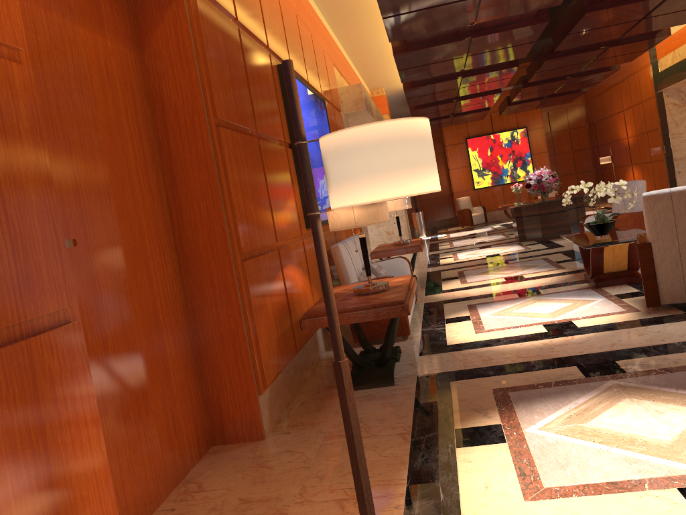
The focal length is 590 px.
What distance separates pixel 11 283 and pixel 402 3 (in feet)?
18.3

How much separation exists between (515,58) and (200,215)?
8.29m

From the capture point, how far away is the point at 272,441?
3.41m

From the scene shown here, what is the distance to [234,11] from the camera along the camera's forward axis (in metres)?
4.14

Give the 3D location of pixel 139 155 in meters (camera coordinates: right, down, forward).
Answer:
(-1.10, -0.42, 3.21)

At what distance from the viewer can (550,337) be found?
14.9 feet

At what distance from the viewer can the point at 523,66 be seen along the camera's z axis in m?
15.8

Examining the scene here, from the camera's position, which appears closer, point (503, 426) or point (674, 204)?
point (503, 426)

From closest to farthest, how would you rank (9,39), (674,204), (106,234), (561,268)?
(9,39) → (106,234) → (674,204) → (561,268)

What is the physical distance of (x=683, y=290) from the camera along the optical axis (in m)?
4.64

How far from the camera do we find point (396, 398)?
148 inches

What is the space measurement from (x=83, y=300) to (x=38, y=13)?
1242 millimetres

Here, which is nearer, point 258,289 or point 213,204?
point 213,204

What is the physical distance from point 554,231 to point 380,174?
10.5m

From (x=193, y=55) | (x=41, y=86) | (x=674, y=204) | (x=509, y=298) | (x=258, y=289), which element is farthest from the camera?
(x=509, y=298)

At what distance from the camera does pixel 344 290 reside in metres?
4.72

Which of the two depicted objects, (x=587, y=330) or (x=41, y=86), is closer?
(x=41, y=86)

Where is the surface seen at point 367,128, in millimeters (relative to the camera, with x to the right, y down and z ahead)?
(60, -257, 1448)

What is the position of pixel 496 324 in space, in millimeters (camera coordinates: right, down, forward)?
(1362, 807, 5259)

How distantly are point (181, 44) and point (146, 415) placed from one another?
2014 mm

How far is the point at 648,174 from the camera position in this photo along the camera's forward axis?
53.1 feet

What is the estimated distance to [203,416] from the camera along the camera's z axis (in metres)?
3.45

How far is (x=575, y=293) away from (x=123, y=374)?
4.70 m
